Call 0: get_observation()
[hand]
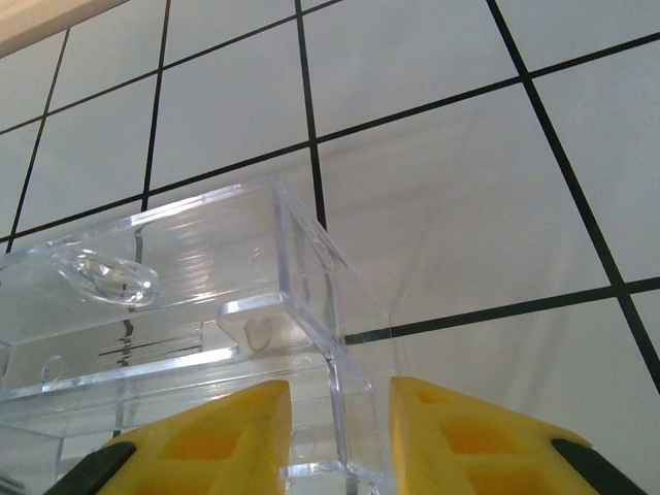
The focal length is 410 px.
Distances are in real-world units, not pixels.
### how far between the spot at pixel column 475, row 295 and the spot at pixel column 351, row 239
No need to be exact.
Around 55 mm

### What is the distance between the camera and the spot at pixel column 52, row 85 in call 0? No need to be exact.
Around 307 mm

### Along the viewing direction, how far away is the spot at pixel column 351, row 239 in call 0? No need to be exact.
Around 173 mm

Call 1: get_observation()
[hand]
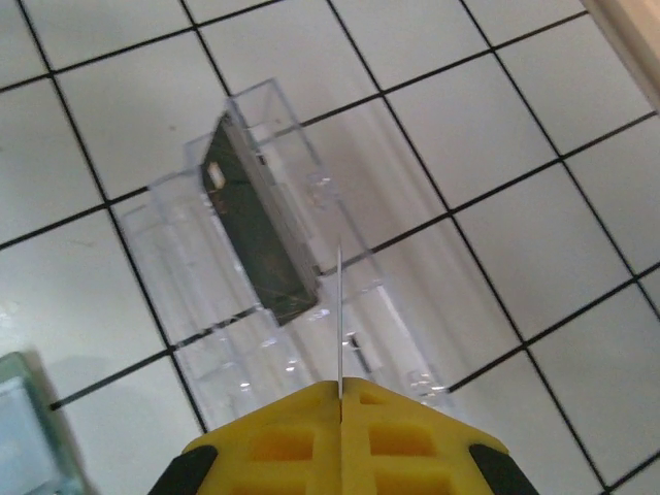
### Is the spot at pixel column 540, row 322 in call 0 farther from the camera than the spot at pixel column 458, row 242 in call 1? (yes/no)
No

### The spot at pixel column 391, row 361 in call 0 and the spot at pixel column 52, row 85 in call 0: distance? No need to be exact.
Around 328 mm

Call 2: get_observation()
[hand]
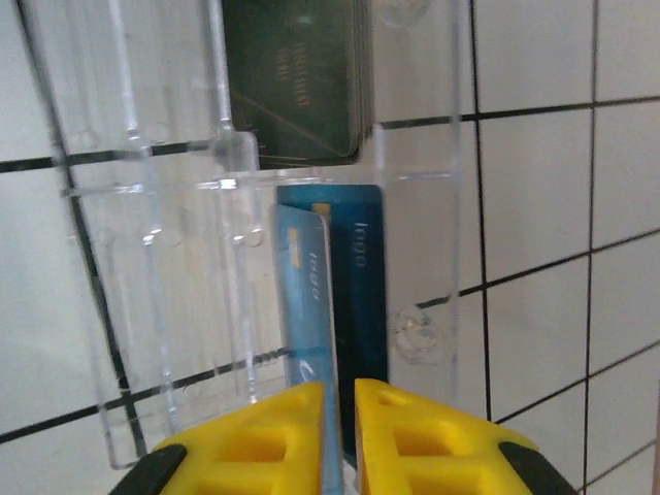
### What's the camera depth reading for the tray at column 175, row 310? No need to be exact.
Around 174 mm

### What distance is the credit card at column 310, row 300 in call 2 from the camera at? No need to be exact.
Around 104 mm

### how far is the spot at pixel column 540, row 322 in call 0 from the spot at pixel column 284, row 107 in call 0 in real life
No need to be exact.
Around 160 mm

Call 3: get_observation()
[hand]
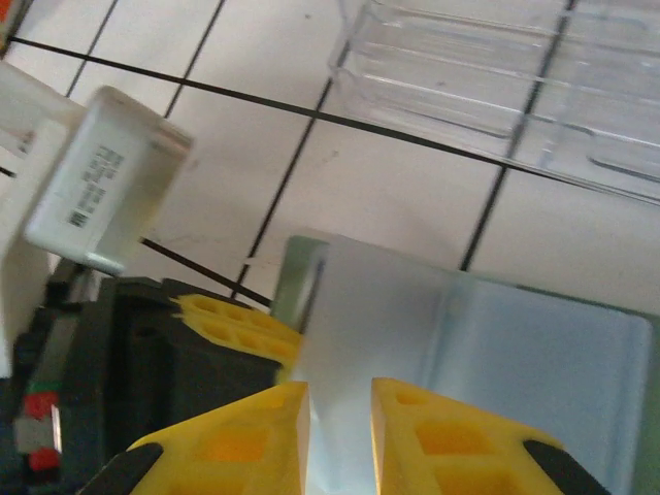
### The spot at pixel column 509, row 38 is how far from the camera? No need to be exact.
Around 187 mm

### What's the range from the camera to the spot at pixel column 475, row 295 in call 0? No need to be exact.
Around 147 mm

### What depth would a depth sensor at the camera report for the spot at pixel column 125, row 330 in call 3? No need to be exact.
Around 128 mm

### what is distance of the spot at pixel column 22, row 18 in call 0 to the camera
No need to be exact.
Around 353 mm

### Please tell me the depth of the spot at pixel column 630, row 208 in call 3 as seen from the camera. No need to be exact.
Around 157 mm

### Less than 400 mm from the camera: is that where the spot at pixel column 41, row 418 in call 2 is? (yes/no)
Yes

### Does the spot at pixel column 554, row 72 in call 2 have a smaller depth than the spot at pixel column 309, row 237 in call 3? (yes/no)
No

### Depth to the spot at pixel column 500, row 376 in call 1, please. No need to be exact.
Around 258 mm

